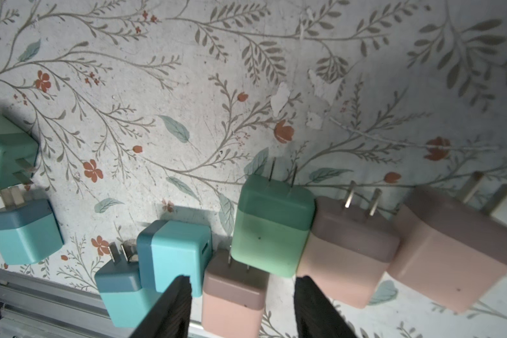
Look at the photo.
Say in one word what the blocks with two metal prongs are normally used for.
Charging
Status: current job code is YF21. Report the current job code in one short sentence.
The current job code is YF21.
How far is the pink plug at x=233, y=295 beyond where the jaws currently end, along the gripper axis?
About 2.4 centimetres.
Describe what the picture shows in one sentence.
Several pink, green and turquoise plugs with metal prongs lie on a pale surface decorated with leaves and small flowers, with dark gripper fingers at the bottom edge.
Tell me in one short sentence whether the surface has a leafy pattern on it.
Yes, the surface has a leafy pattern.
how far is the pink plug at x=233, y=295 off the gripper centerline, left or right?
It's 0.9 centimetres left.
